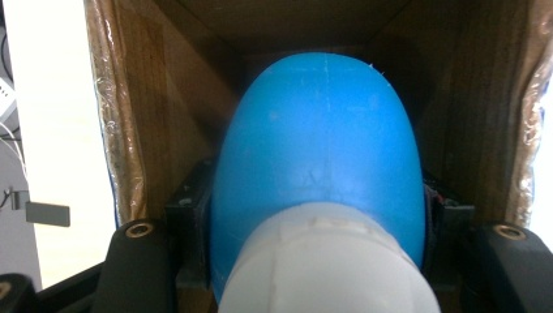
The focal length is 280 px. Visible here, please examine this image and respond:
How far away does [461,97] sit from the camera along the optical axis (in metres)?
0.088

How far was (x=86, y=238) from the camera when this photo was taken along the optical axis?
28.1 cm

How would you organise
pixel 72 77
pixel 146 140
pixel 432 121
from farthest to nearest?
pixel 72 77 > pixel 432 121 > pixel 146 140

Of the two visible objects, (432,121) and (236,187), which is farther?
(432,121)

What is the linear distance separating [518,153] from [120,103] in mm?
97

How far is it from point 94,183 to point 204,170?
0.237 meters

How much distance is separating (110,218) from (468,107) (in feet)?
0.990

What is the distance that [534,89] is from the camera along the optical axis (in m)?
0.062

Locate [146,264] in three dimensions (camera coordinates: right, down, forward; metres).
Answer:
(-0.026, 0.022, 0.057)

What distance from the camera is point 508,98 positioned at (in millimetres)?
68

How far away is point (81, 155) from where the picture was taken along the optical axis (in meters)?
0.268

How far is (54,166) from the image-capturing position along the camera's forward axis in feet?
0.892

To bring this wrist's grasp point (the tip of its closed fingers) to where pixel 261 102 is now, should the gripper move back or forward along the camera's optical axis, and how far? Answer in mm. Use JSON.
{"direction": "back", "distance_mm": 34}

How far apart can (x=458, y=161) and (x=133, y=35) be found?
94 millimetres

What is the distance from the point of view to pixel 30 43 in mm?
253

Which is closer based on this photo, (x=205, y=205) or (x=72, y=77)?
(x=205, y=205)

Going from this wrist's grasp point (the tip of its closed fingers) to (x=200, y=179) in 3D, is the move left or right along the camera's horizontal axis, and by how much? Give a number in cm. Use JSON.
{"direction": "left", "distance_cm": 3.3}

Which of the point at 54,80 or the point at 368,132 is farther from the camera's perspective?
the point at 54,80

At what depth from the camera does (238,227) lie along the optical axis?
0.241ft

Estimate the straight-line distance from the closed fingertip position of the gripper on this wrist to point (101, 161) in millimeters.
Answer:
235

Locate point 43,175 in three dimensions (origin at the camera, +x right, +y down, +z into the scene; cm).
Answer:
(-22.7, 1.8, 27.4)

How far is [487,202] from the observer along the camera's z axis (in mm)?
65

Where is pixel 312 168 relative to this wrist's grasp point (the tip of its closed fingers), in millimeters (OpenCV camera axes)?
(-1, -4, -42)

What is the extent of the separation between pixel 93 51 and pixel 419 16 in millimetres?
120

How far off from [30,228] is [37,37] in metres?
0.203

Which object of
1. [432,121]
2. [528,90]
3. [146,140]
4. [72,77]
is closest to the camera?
[528,90]

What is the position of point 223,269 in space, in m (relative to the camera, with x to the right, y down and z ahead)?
(-0.014, 0.030, 0.076)
